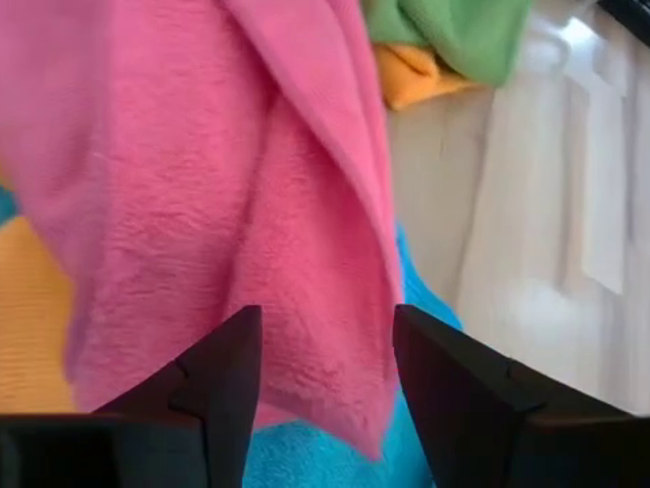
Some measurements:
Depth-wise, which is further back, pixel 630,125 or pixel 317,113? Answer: Pixel 630,125
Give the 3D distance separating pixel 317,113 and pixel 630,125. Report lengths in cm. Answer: 38.8cm
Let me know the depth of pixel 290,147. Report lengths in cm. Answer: 13.3cm
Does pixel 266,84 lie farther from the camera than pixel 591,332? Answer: No
